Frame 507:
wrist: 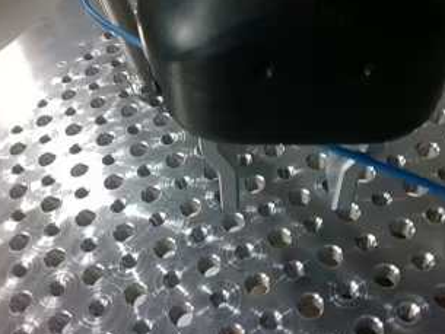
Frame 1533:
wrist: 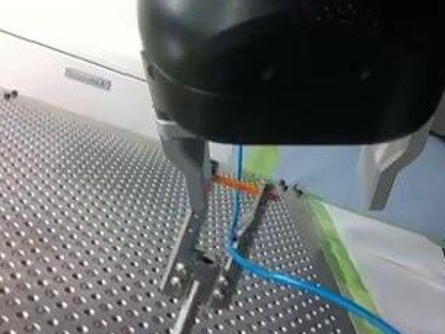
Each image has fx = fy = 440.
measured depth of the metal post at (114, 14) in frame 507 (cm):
20.0
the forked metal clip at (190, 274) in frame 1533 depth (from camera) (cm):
19.5
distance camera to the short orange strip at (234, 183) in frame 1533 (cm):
18.6
